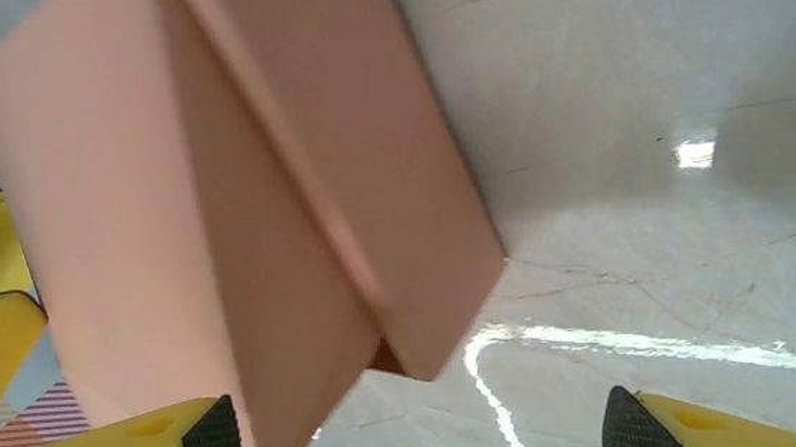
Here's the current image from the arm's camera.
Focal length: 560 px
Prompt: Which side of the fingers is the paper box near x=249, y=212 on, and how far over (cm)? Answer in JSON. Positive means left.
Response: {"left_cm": 3.2}

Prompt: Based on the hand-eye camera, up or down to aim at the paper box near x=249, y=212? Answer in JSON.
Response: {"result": "up"}

